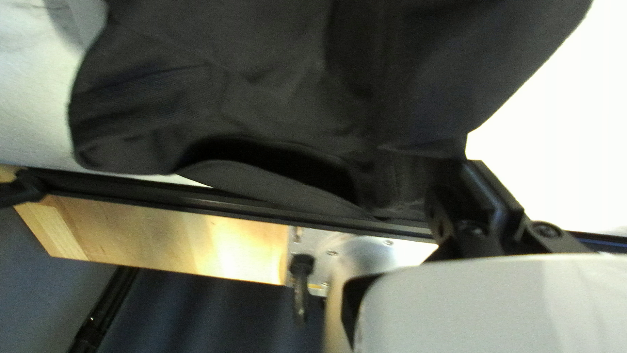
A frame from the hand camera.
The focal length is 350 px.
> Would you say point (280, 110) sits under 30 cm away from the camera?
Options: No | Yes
Yes
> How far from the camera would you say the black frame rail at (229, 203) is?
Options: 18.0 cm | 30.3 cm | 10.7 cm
30.3 cm
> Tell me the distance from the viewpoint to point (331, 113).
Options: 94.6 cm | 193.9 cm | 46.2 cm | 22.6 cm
22.6 cm
